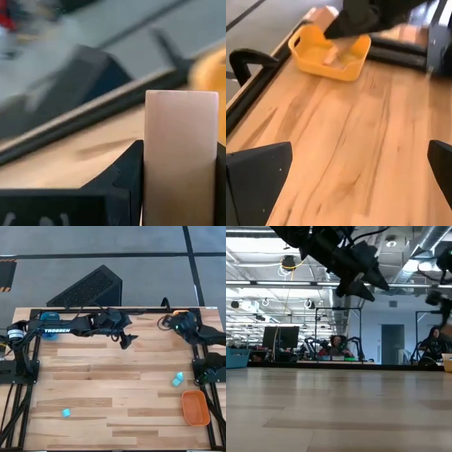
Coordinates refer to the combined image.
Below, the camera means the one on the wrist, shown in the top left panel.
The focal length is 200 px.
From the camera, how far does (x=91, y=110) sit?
321mm

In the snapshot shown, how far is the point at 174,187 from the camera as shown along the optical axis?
0.08 meters

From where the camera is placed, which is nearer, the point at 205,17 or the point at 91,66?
the point at 91,66

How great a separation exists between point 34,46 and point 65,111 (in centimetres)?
246.1

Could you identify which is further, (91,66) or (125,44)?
(125,44)

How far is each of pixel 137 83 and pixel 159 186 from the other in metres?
0.23

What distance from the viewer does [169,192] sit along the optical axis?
7.8 centimetres

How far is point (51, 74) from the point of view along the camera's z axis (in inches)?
94.46

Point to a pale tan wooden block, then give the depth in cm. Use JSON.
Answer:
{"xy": [181, 138], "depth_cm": 7.8}

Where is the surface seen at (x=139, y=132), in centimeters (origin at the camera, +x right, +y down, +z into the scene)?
(3.6, 2.6, 26.9)

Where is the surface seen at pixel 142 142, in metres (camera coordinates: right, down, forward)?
(0.015, 0.015, 0.100)

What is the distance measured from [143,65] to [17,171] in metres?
1.33

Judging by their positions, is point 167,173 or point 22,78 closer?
point 167,173

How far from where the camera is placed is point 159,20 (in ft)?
5.45

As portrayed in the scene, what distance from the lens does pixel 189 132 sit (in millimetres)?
77

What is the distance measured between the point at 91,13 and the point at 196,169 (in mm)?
2755

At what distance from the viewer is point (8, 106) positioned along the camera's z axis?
8.435ft

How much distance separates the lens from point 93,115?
317mm
